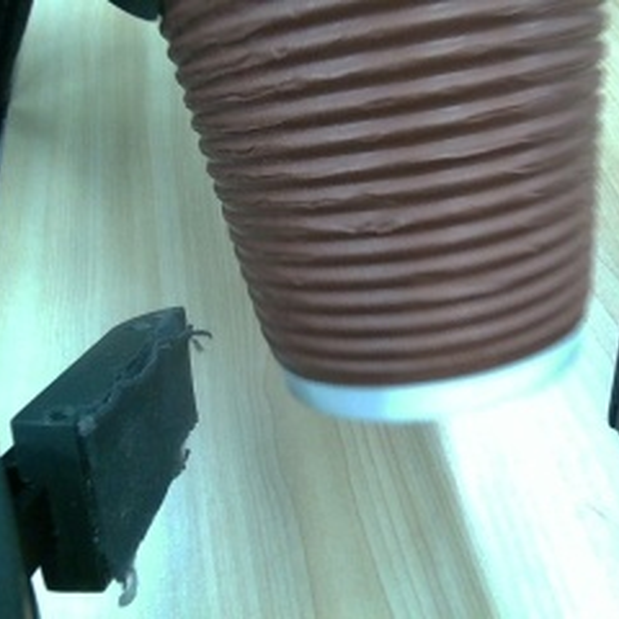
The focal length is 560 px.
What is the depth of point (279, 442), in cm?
19.4
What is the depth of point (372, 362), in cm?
8.6
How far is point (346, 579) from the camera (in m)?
0.169
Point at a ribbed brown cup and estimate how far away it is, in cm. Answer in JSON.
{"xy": [393, 117], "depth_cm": 7.1}
